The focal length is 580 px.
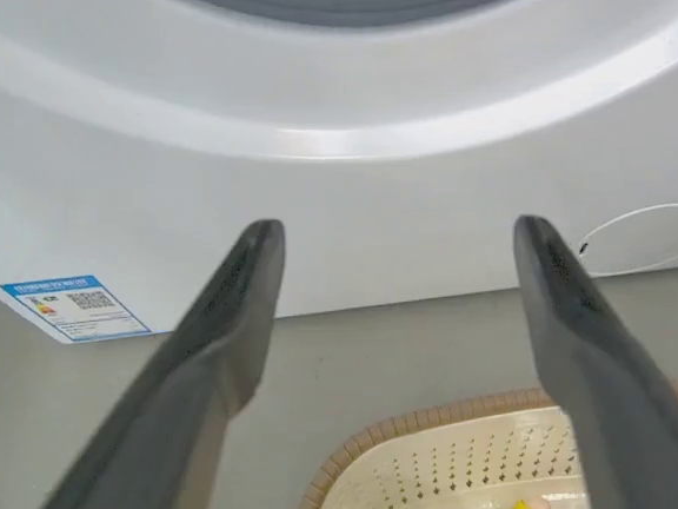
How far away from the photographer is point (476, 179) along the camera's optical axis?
0.358 metres

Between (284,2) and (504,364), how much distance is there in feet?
1.188

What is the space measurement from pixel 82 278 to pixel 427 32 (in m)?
0.305

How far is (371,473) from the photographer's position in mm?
363

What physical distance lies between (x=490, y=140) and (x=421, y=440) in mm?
182

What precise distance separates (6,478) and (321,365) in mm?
272

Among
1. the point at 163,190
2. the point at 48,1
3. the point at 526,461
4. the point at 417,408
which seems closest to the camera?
the point at 48,1

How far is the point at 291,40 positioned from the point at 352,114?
0.059m

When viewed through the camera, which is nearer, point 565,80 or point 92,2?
point 92,2

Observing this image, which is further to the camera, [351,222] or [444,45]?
[351,222]

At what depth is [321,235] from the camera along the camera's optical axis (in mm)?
405

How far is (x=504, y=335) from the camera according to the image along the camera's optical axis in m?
0.514

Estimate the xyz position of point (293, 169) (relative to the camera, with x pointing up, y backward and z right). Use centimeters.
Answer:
(5.0, -34.1, -2.7)

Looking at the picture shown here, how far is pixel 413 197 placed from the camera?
372 mm

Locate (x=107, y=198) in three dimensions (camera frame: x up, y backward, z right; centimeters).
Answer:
(3.4, -35.9, -13.8)

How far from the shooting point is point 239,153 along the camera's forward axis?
330mm

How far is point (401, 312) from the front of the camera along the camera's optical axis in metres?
0.537

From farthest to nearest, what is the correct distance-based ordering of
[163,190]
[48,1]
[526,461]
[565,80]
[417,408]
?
[417,408] > [526,461] > [163,190] > [565,80] > [48,1]

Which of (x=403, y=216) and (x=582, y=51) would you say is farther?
(x=403, y=216)

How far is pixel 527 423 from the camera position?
349 mm

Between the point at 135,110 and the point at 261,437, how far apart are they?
302mm

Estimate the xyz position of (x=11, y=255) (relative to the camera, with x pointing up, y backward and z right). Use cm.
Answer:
(0.1, -40.9, -21.7)

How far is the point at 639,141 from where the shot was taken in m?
0.331
